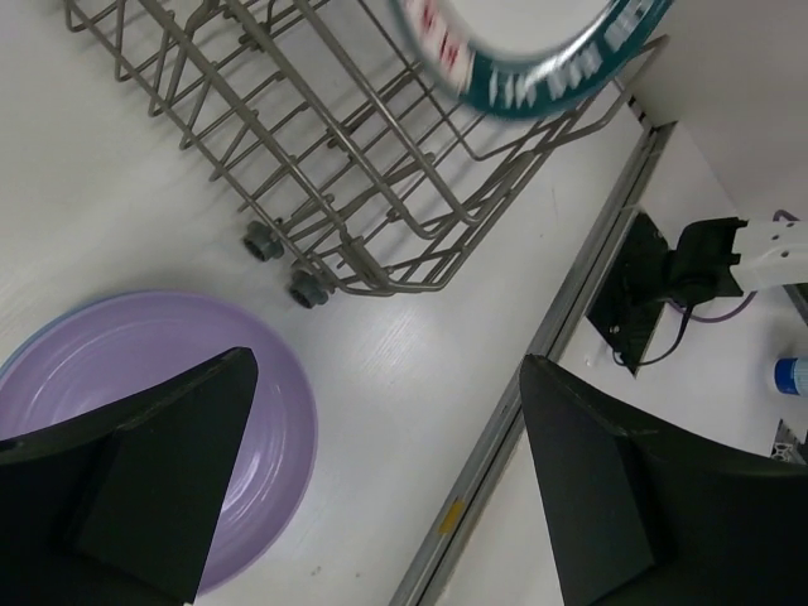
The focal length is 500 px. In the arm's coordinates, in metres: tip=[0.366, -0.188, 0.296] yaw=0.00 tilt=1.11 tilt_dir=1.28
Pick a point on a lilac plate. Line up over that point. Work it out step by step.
Lilac plate: pixel (124, 344)
Where the gripper would land: (218, 372)
Error right in the image ≈ -0.068 m
Error up in the image ≈ 0.016 m
Image right, in the arm's axes = (cos(yaw), sin(yaw)) = (cos(0.00), sin(0.00)) = (1.000, 0.000)
Image up, in the arm's axes = (-sin(yaw), cos(yaw)) = (0.000, 1.000)
Move = error right · image right + error up · image up = -0.068 · (1.000, 0.000) + 0.016 · (0.000, 1.000) = (-0.068, 0.016) m
Target = tip + move = (0.366, -0.188) + (-0.068, 0.016) = (0.298, -0.172) m
Length of the move = √((-0.068)² + 0.016²) = 0.070 m
Lined up before the move (within 0.02 m)? 0.070 ≥ 0.02, so no
